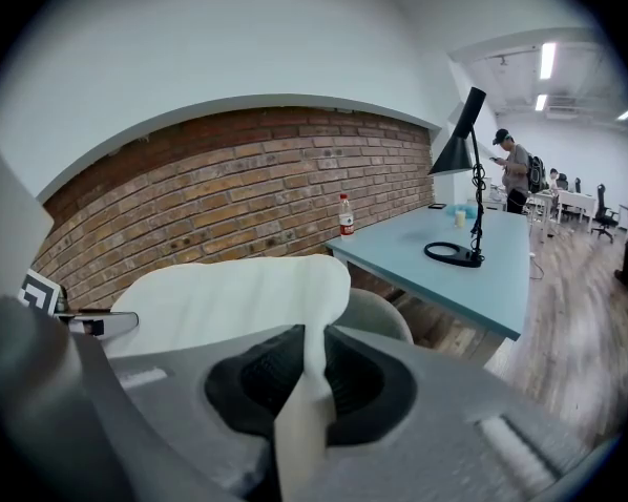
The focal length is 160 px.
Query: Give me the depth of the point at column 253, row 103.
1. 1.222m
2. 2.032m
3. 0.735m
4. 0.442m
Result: 4
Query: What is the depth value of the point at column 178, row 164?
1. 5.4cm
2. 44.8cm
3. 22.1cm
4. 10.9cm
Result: 2
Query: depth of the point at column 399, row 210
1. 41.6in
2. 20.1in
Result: 1
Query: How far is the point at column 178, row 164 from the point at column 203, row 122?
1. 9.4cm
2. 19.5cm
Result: 2
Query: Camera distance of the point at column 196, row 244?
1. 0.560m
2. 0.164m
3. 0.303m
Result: 1
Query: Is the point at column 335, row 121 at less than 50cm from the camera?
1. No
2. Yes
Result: 1
